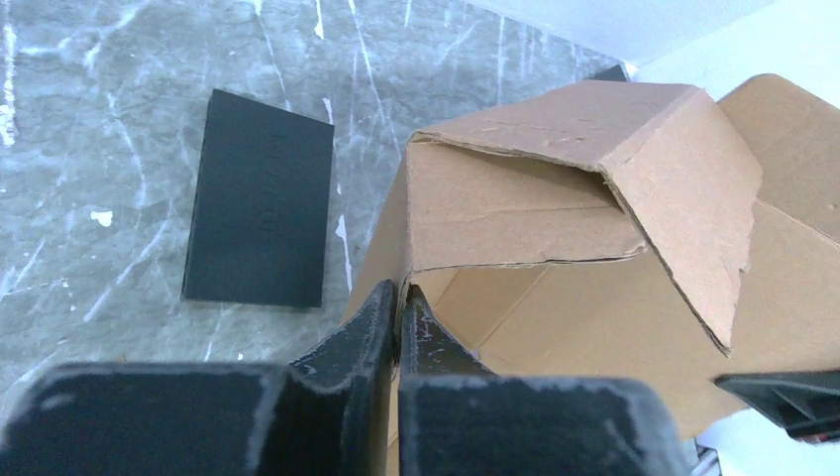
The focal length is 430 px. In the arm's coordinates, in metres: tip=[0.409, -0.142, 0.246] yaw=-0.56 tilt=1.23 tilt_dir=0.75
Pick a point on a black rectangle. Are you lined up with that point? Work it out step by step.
Black rectangle: at (258, 232)
Going straight down, the gripper lands at: (235, 323)
Offset right in the image ≈ 0.002 m
Offset up in the image ≈ 0.066 m
Image right, in the arm's axes = (cos(yaw), sin(yaw)) = (cos(-0.56), sin(-0.56)) = (0.847, -0.531)
Image up, in the arm's axes = (-sin(yaw), cos(yaw)) = (0.531, 0.847)
Move = offset right · image right + offset up · image up = 0.002 · (0.847, -0.531) + 0.066 · (0.531, 0.847) = (0.037, 0.055) m
Target = tip + move = (0.409, -0.142) + (0.037, 0.055) = (0.446, -0.087) m
Length of the move = √(0.037² + 0.055²) = 0.066 m
Lined up (within 0.02 m)? 0.066 ≥ 0.02, so no
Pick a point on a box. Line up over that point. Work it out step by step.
Box: at (576, 227)
Going straight down, the gripper lands at: (235, 323)
Offset right in the image ≈ 0.034 m
Offset up in the image ≈ 0.018 m
Image right, in the arm's axes = (cos(yaw), sin(yaw)) = (cos(-0.56), sin(-0.56)) = (0.847, -0.531)
Image up, in the arm's axes = (-sin(yaw), cos(yaw)) = (0.531, 0.847)
Move = offset right · image right + offset up · image up = 0.034 · (0.847, -0.531) + 0.018 · (0.531, 0.847) = (0.038, -0.003) m
Target = tip + move = (0.409, -0.142) + (0.038, -0.003) = (0.447, -0.145) m
Length of the move = √(0.038² + (-0.003)²) = 0.038 m
Lined up to begin with (within 0.02 m)? 0.038 ≥ 0.02, so no
